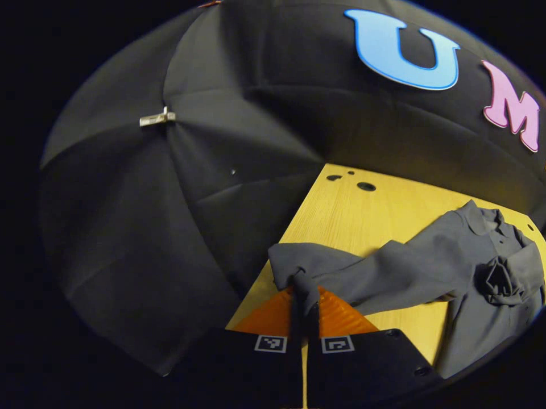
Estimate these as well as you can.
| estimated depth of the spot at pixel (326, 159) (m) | 0.55 |
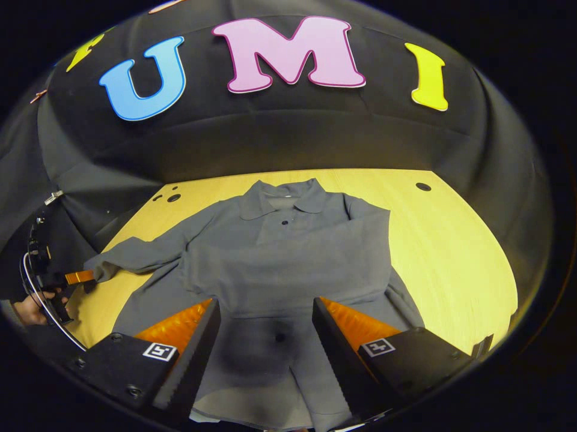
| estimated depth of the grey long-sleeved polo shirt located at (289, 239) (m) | 0.38 |
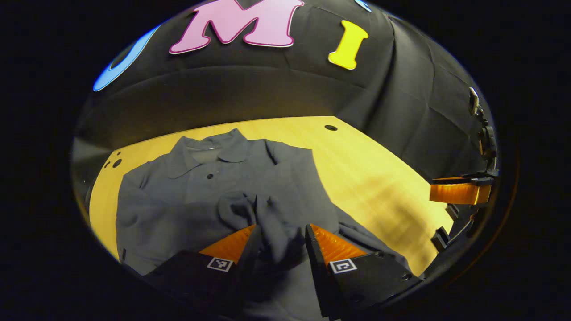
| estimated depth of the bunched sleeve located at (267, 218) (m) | 0.19 |
